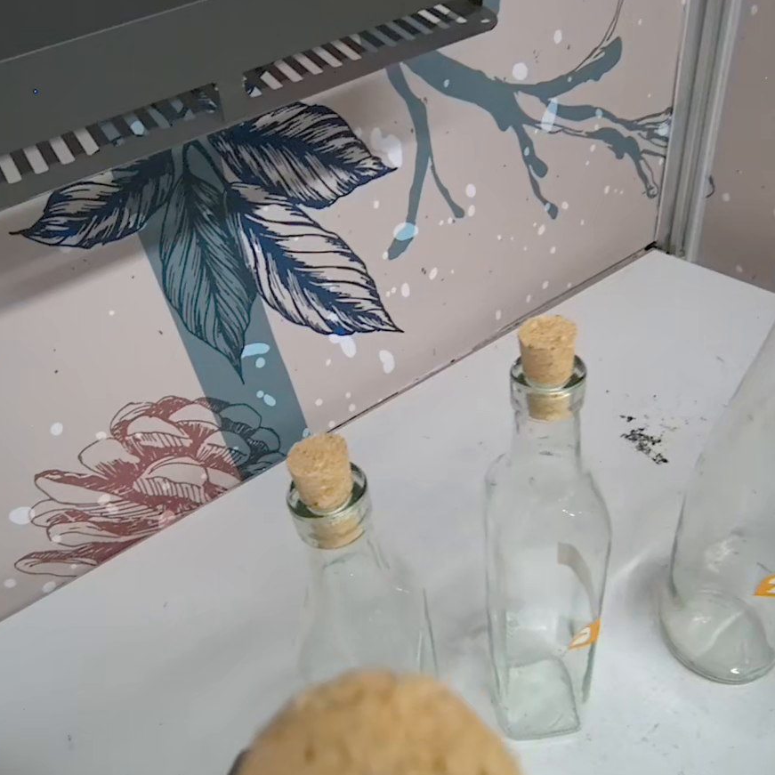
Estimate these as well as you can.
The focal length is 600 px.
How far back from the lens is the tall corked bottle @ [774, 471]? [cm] 29.2 cm
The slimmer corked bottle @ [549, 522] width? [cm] 5.6 cm
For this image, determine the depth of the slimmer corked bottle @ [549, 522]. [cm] 26.8 cm
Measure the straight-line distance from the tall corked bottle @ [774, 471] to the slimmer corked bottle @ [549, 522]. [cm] 12.2 cm
